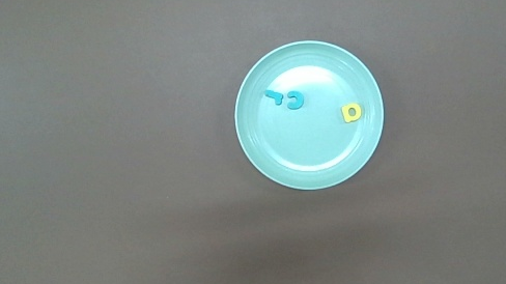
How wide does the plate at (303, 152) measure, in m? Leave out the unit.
0.197
